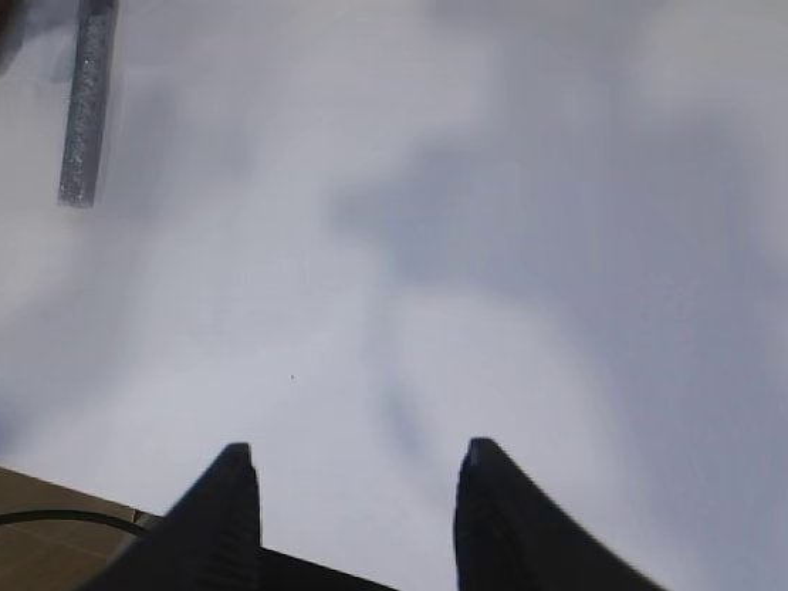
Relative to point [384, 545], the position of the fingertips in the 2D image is higher.
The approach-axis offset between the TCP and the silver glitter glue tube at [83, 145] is 255 millimeters.
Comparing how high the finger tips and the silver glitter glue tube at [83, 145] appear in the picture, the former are lower.
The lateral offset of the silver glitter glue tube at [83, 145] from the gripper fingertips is 129 millimeters to the left.
